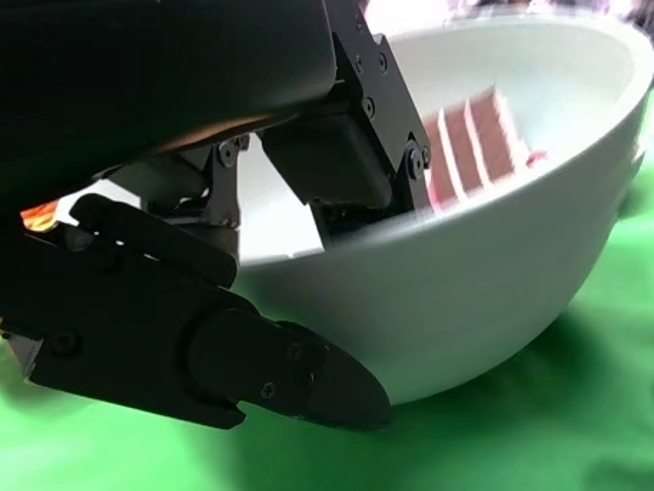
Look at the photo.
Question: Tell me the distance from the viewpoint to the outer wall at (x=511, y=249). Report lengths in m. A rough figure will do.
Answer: ~0.15 meters

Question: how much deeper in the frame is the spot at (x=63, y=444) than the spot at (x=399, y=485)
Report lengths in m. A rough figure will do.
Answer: ~0.08 meters

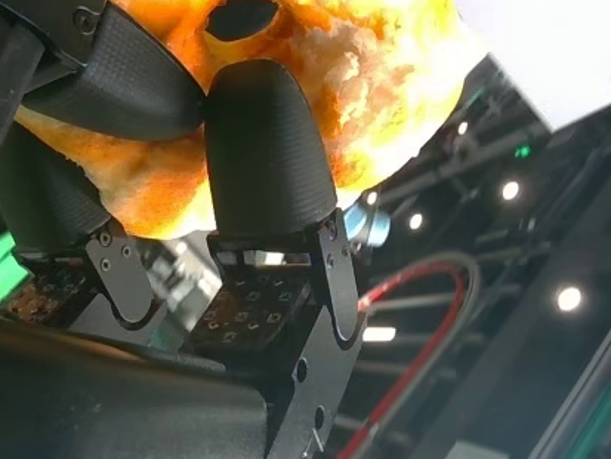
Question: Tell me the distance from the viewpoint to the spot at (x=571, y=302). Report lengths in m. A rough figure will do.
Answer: ~3.55 meters

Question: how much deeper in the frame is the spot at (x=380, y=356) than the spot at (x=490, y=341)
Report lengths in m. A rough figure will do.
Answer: ~1.29 meters

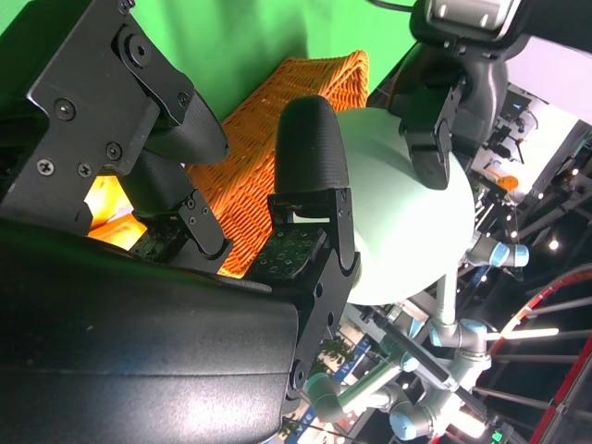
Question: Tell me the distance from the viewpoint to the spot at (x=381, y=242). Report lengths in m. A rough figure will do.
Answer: ~0.29 meters

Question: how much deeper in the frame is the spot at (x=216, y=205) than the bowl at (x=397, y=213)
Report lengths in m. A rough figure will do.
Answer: ~0.06 meters

